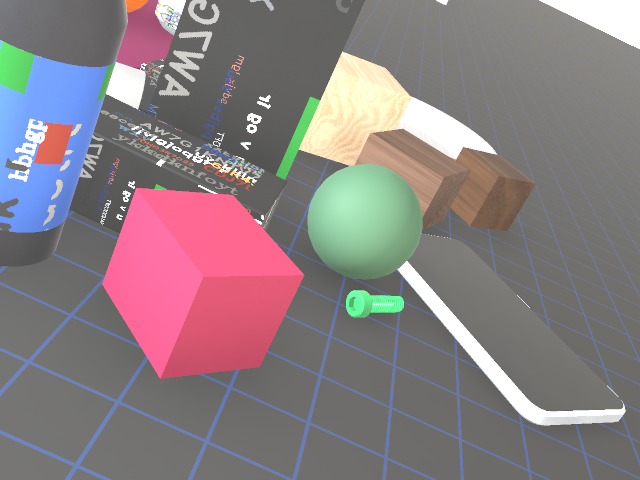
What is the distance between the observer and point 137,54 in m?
0.523

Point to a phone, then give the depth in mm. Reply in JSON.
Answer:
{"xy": [507, 337], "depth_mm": 380}

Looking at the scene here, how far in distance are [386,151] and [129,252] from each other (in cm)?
22.9

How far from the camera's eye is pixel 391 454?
275mm

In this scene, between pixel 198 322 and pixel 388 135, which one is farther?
pixel 388 135

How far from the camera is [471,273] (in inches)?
16.99

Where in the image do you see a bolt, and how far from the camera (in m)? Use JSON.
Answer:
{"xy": [368, 304], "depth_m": 0.344}

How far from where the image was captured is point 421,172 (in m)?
0.458

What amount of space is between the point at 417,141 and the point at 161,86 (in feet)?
0.663

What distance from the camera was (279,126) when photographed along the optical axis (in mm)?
363

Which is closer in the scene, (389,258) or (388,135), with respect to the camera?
(389,258)

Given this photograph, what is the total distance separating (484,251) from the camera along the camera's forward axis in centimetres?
49.5

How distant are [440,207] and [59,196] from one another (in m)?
0.271

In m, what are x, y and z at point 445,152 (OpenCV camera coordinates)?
(0.107, -0.075, 0.650)

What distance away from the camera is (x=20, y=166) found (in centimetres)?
25.6

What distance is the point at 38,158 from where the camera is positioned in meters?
0.257

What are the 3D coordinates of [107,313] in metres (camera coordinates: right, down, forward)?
(-0.077, 0.027, 0.277)

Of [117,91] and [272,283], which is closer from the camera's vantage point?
[272,283]
